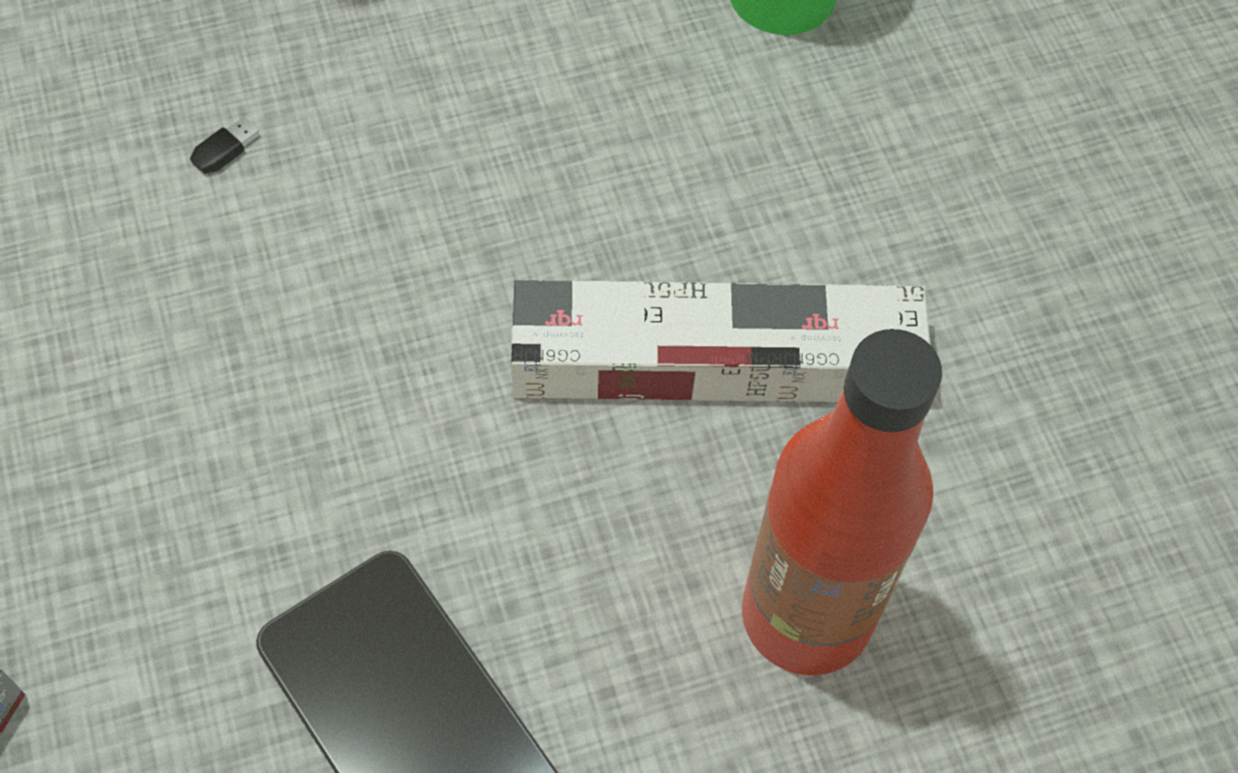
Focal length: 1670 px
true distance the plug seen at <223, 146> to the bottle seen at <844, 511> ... 413 mm.
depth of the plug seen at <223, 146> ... 851 mm.
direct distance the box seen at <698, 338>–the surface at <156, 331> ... 263 mm.
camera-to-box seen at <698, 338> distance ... 775 mm.
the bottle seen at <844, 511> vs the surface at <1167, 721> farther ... The surface at <1167, 721>.
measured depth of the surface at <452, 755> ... 709 mm.
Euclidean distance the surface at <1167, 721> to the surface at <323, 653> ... 370 mm.
